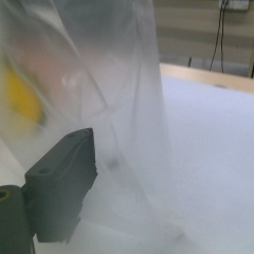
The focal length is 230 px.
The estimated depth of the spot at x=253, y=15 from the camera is 1.27 metres.
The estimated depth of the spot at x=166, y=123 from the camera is 0.38 metres.
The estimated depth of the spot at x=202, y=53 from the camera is 1.57 metres.
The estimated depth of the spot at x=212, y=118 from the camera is 0.38 metres.
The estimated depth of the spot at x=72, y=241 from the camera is 0.26 metres.
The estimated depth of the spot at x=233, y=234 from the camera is 0.24 metres.
